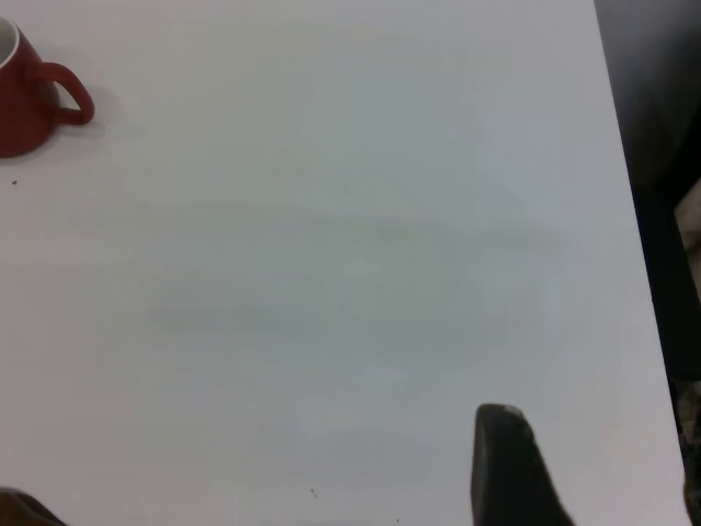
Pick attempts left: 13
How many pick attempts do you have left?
13 pick attempts
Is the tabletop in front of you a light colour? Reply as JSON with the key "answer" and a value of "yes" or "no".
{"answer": "yes"}
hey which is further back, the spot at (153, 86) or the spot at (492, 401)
The spot at (153, 86)
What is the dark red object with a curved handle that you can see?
It is a mug.
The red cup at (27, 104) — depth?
20.8 inches
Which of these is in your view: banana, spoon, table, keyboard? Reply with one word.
Table
